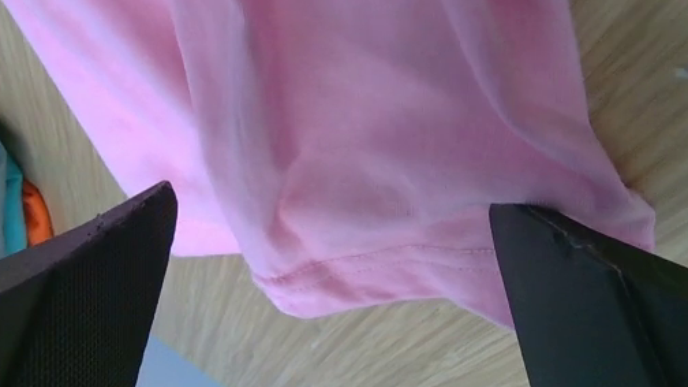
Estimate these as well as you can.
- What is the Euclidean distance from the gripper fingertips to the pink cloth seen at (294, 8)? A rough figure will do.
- approximately 52 millimeters
